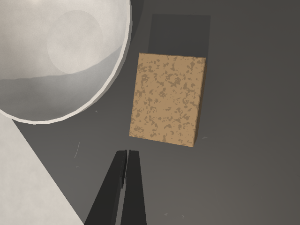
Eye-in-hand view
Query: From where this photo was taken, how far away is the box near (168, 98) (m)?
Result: Roughly 0.184 metres from the viewpoint.
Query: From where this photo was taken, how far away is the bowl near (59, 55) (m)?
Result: Roughly 0.271 metres from the viewpoint.
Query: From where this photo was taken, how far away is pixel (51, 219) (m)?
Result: Roughly 1.191 metres from the viewpoint.
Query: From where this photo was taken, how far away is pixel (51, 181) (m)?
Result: Roughly 1.184 metres from the viewpoint.
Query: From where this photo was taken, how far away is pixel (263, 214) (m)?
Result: Roughly 0.221 metres from the viewpoint.
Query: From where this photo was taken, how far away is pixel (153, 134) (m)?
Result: Roughly 0.188 metres from the viewpoint.
